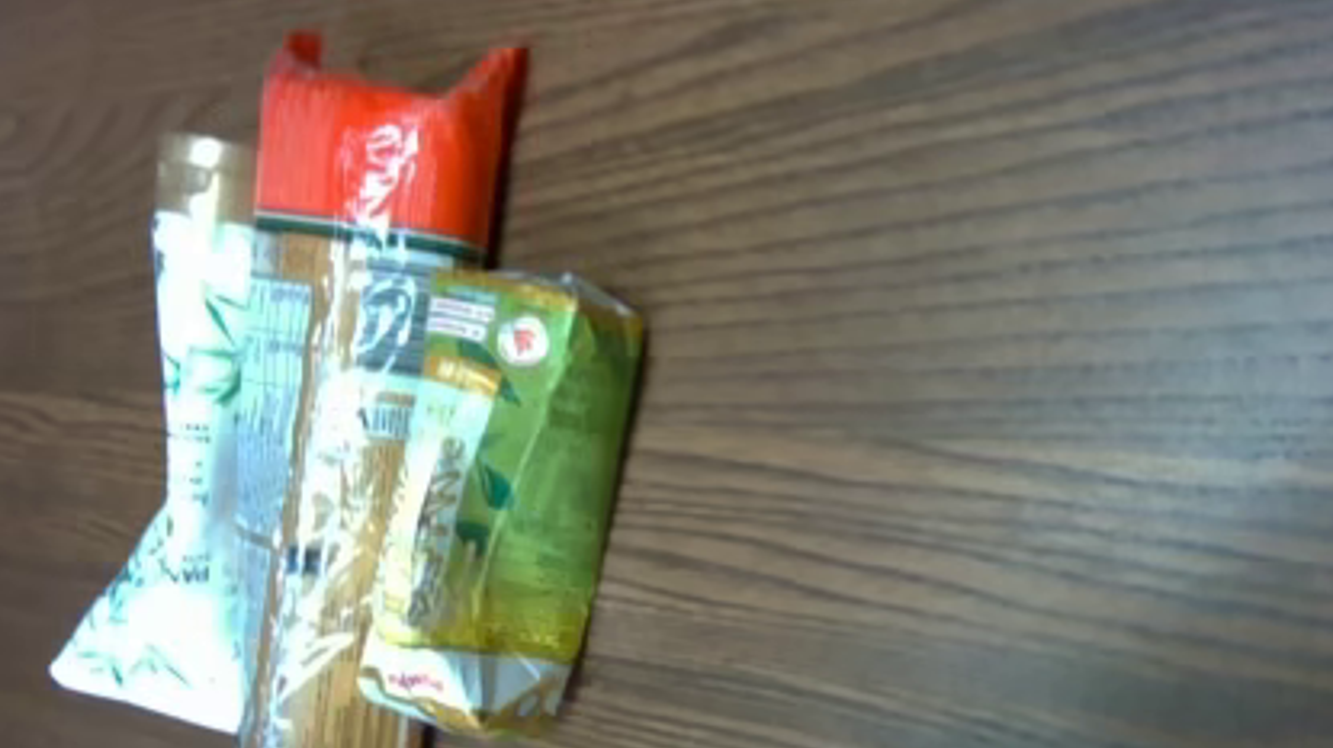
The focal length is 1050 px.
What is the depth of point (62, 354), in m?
0.447
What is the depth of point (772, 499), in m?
0.303
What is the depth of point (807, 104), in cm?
29.6
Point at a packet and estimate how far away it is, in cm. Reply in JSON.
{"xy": [493, 544], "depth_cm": 29.8}
